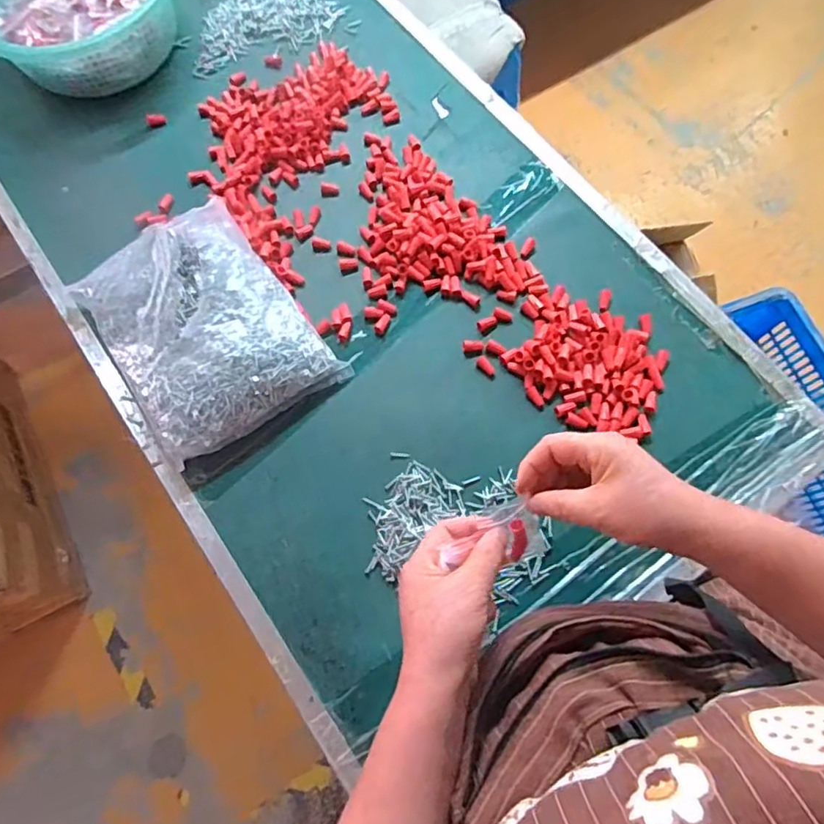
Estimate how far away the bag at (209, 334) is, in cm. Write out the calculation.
Edges: (148, 227), (265, 423)
True size ≈ 24.4 cm
Size in pixels = sqrt((265 - 148)^2 + (423 - 227)^2) = 228 px
Focal length ≈ 580 px
Depth = focal length * true size / size in pixels = 580 * 24.4 / 228 = 62.1 cm
